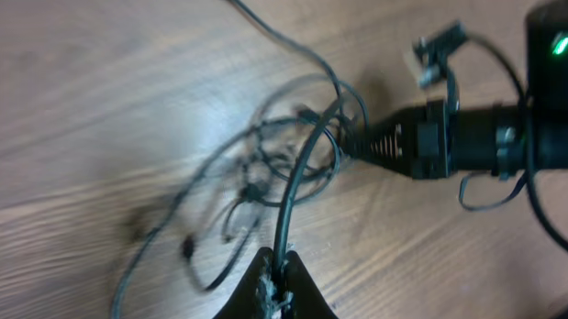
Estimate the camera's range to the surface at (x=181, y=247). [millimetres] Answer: 281 millimetres
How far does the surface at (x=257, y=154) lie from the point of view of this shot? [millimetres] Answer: 309 millimetres
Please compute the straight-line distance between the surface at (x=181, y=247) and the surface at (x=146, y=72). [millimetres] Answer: 167 millimetres
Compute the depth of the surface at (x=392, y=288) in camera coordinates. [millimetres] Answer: 357 millimetres
